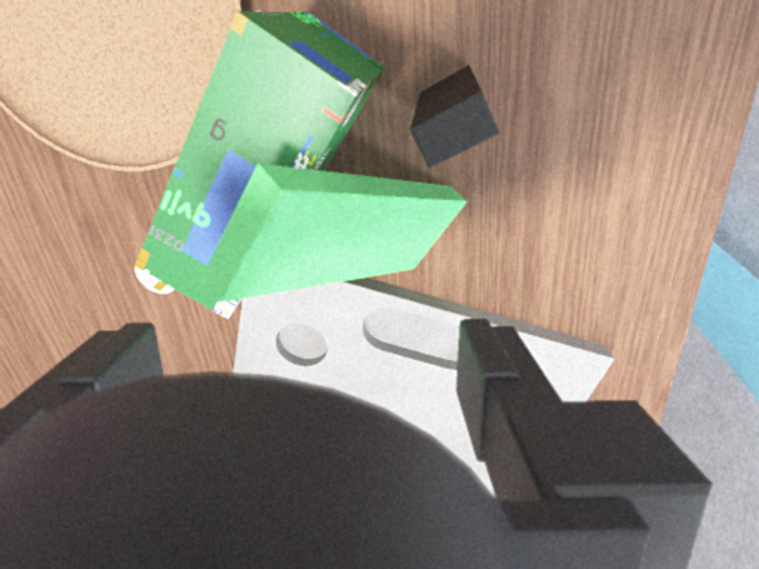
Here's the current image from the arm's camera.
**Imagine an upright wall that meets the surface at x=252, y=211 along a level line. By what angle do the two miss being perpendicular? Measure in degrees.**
approx. 35 degrees

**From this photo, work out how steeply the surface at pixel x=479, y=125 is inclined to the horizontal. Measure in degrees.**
approx. 0 degrees

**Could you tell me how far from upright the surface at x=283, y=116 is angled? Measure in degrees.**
approx. 90 degrees

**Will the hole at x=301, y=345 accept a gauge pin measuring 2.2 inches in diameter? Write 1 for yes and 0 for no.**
0

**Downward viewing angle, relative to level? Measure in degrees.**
approx. 59 degrees

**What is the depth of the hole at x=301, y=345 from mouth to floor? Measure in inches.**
approx. 0.3 inches

